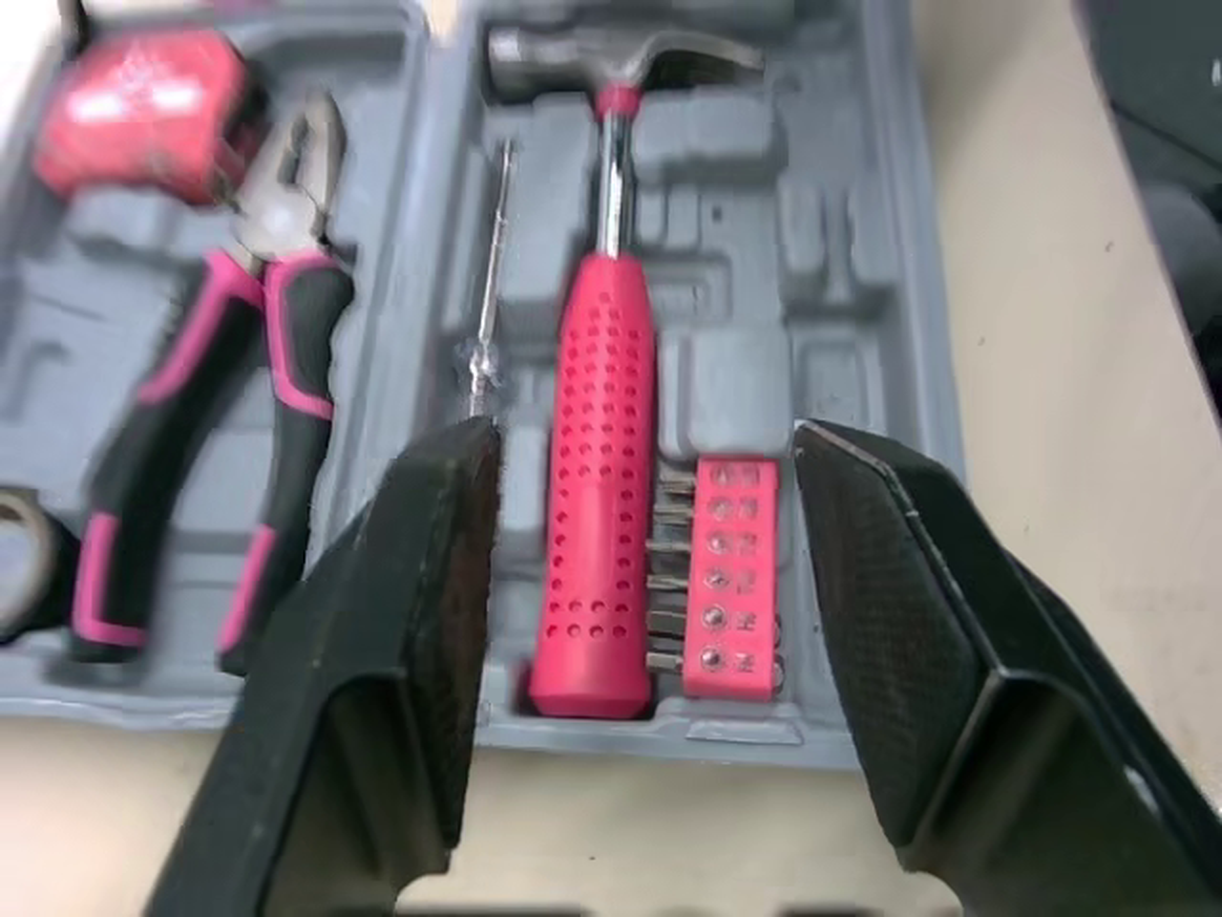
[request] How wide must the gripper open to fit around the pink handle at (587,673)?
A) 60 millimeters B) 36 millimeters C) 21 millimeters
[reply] C)
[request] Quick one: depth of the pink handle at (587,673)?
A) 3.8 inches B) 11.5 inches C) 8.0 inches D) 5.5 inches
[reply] D)
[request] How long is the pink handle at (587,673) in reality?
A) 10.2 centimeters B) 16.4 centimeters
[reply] A)
